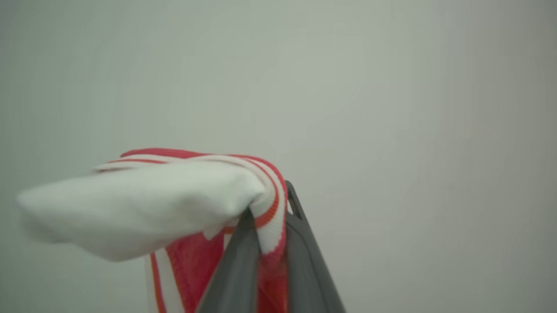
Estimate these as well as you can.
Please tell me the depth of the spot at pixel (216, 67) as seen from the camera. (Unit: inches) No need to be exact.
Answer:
15 inches
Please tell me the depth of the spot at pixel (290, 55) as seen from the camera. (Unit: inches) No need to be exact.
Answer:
15 inches
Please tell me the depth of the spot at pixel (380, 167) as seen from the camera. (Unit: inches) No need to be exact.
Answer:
17 inches
